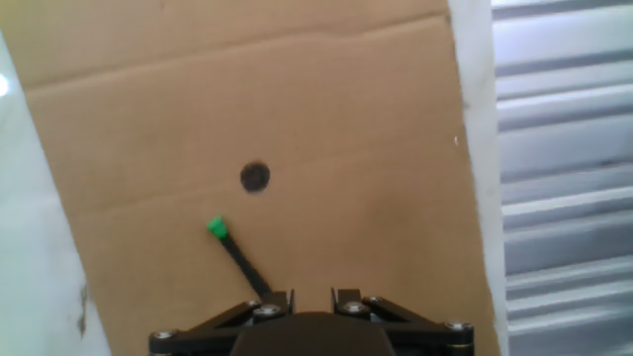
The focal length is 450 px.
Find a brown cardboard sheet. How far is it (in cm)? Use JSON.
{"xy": [183, 88], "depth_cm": 30.1}
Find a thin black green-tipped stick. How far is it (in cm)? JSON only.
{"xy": [216, 226], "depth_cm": 31.5}
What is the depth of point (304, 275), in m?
0.333
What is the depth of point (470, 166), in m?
0.333
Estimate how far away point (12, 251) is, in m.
0.317
